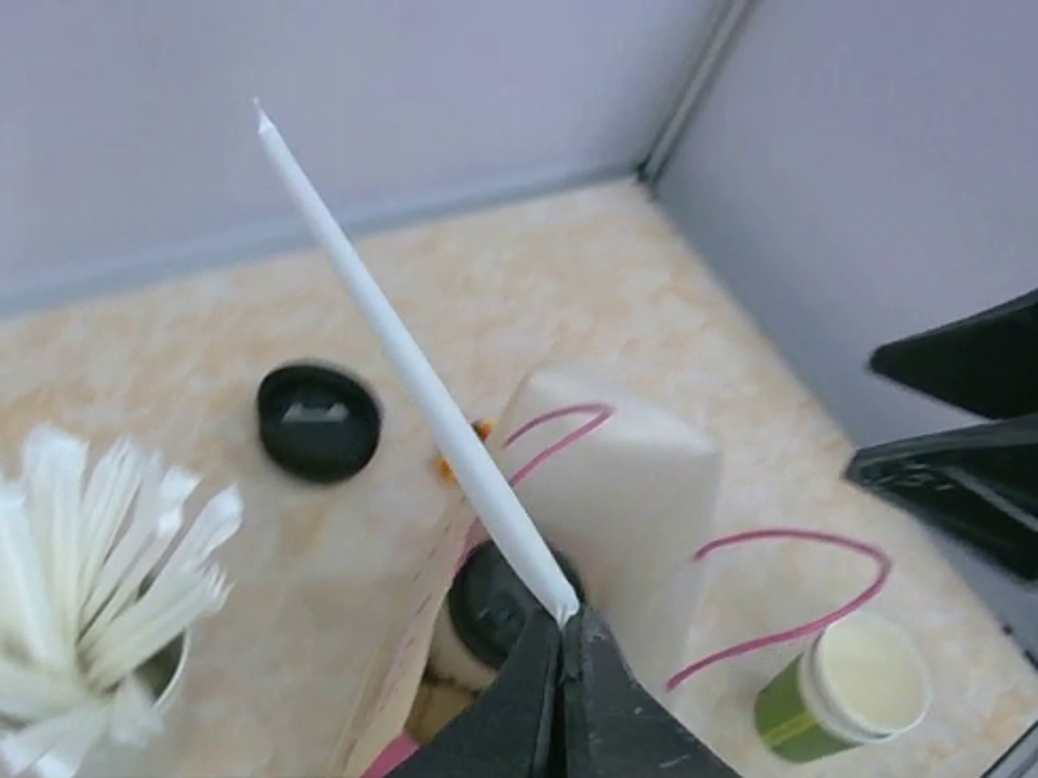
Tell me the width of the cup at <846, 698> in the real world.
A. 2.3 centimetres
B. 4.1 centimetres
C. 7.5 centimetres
C.
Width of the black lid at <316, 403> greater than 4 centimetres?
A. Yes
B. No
A.
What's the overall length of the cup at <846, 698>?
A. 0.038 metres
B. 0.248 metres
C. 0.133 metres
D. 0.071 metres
C.
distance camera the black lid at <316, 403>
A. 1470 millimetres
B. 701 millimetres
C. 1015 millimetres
B.
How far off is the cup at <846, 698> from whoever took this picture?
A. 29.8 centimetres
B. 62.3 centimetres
B.
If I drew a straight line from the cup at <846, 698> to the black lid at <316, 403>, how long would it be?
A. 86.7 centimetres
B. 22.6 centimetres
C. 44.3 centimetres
C.
